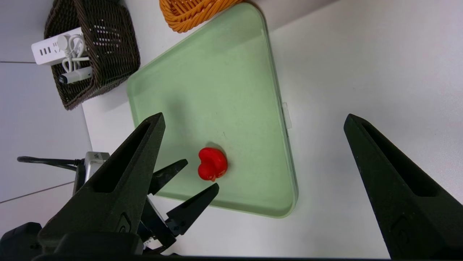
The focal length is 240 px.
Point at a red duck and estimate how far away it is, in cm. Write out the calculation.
Pixel: (212, 164)
Endpoints: (200, 163), (227, 165)
Size in the image = √((227 − 200)² + (165 − 163)²) = 27 px
True size ≈ 3.9 cm
Depth = focal length × true size / size in the image = 240 × 3.9 / 27 = 34.7 cm
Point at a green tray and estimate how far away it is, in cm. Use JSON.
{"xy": [217, 83], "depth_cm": 34.0}
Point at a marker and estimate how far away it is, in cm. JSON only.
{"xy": [76, 76], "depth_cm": 38.3}
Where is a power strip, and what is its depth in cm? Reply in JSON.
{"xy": [50, 50], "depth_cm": 53.2}
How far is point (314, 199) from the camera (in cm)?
26.8
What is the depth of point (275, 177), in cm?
29.9
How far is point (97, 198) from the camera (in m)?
0.071
